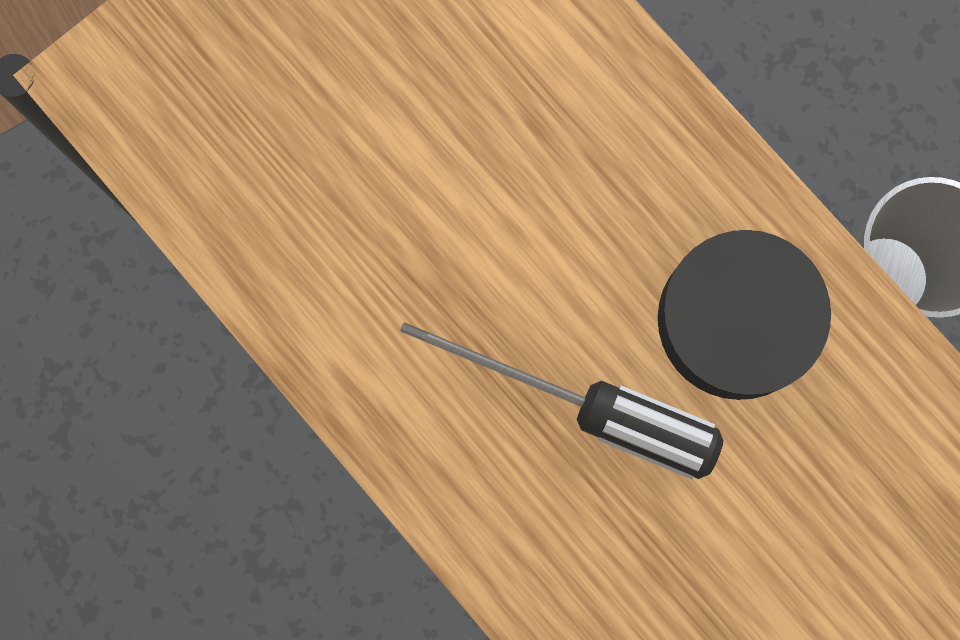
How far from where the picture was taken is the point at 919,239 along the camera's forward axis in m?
0.84

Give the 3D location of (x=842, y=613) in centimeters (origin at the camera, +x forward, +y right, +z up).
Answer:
(52.6, 13.2, -10.7)

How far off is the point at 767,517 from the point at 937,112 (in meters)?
0.43

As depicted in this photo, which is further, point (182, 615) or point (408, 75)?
point (182, 615)

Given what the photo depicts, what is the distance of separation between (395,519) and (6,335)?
40.5cm

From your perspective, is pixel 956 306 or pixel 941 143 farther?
pixel 941 143

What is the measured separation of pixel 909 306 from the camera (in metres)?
0.54

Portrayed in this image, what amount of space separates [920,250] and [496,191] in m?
0.39

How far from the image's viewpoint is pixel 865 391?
538mm

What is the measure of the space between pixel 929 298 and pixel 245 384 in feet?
1.31

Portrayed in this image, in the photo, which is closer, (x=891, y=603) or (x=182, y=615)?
(x=891, y=603)

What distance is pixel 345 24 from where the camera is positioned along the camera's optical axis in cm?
55.8

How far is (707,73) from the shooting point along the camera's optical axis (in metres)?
0.87

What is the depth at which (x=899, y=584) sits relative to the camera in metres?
0.53

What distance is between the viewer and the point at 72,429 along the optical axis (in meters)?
0.84

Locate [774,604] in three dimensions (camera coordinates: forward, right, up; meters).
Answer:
(0.526, 0.107, -0.104)

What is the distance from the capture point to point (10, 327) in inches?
33.29

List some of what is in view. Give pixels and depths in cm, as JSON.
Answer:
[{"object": "cup", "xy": [919, 242], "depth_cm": 84.0}]
